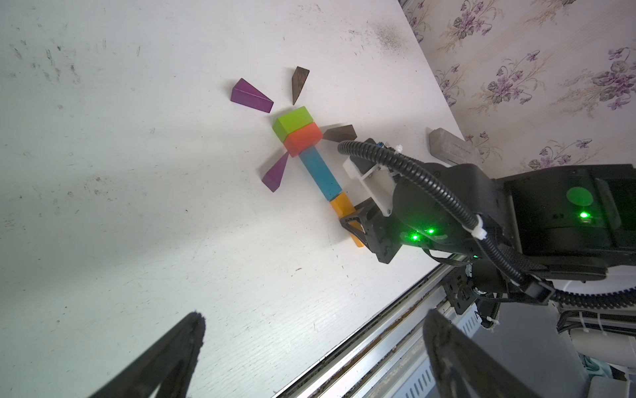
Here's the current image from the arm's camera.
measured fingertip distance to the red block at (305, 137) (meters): 0.308
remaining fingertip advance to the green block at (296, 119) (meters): 0.322
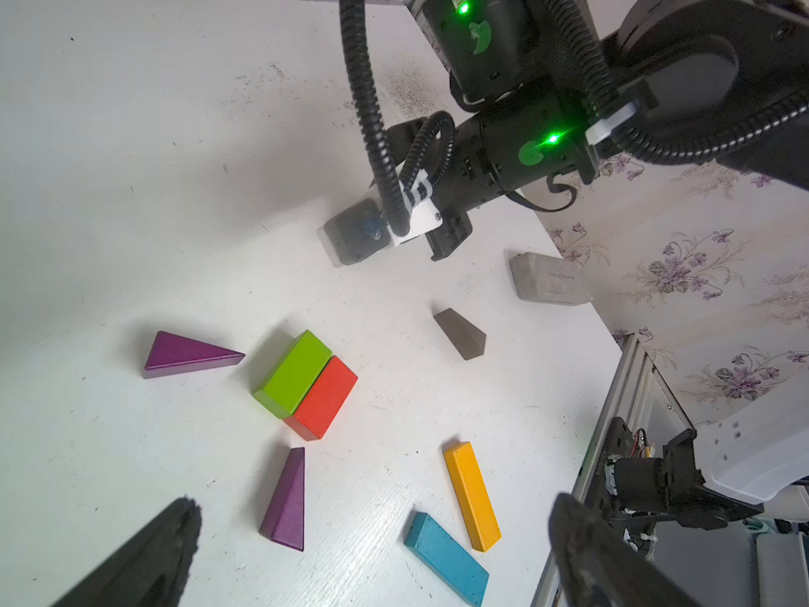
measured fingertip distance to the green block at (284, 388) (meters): 0.189
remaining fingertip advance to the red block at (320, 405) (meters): 0.158
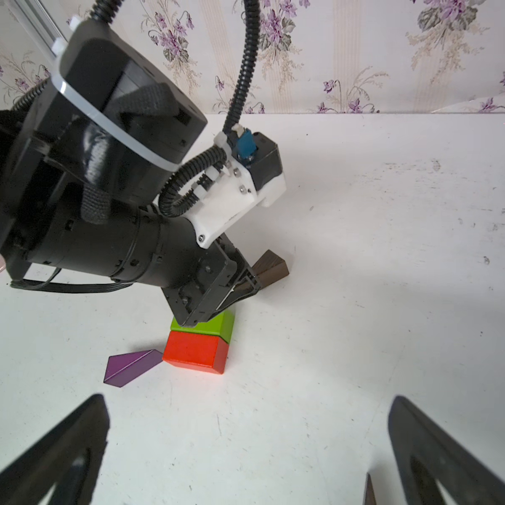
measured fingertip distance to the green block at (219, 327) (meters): 0.199
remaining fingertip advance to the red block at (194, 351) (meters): 0.152
